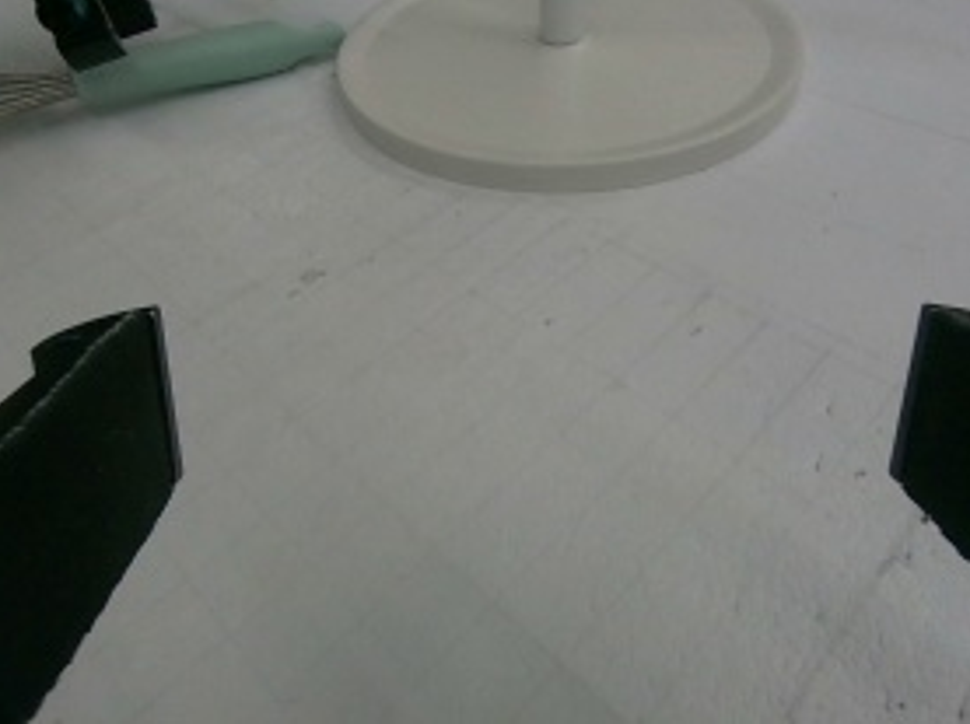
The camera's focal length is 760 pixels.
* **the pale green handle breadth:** 1 in
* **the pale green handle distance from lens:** 14 in
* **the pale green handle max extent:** 5 in
